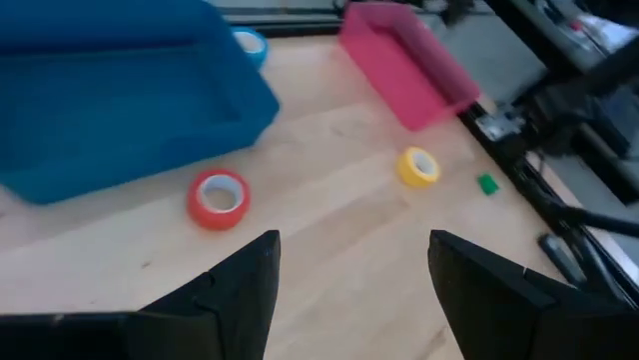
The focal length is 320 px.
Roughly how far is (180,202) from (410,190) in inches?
12.66

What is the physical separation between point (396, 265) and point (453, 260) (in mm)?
335

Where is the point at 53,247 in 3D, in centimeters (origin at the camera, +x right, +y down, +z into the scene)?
(-22.1, 5.3, 26.4)

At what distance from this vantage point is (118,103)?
13.87 inches

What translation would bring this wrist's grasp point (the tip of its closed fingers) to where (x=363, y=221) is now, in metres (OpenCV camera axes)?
(0.044, 0.030, 0.310)

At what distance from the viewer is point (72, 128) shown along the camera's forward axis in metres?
0.317

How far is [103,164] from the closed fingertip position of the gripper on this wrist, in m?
0.249

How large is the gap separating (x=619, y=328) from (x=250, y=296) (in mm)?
65

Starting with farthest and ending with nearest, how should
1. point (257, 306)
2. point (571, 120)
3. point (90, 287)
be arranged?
point (571, 120) > point (90, 287) > point (257, 306)

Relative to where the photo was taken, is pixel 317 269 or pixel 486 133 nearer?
pixel 317 269

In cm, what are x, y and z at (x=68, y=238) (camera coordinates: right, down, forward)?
(-21.5, 4.7, 27.1)

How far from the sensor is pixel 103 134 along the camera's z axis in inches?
12.92

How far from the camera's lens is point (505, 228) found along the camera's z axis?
0.546 m

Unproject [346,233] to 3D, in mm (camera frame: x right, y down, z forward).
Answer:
(31, 61, 399)

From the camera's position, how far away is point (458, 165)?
0.576 m

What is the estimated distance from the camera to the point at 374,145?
50.4 centimetres

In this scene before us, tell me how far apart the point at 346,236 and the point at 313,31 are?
38.3 cm

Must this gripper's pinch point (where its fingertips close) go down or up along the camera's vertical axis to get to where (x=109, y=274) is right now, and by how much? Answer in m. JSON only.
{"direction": "down", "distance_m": 0.058}

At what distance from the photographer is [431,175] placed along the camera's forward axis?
0.486 metres

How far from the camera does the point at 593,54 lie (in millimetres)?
793

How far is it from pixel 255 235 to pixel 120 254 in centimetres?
12.4

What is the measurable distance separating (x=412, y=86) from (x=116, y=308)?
19.14 inches

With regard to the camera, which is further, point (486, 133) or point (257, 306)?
point (486, 133)

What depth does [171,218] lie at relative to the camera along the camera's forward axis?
12.45 inches

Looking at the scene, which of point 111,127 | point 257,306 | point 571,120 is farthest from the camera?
point 571,120

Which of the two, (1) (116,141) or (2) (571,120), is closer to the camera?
(1) (116,141)

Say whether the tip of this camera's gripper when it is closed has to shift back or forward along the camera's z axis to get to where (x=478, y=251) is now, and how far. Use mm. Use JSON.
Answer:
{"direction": "back", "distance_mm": 24}
